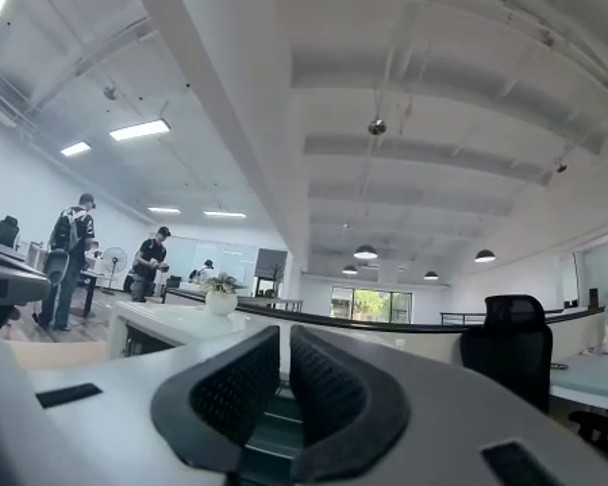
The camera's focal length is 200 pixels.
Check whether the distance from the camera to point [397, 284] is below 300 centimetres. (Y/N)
N

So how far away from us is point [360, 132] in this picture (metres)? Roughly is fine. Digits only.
3.06

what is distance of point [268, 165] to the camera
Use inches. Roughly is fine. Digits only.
76

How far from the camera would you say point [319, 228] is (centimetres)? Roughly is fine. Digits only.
615

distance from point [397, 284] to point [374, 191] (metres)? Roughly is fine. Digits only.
3.09

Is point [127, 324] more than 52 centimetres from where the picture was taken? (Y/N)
N

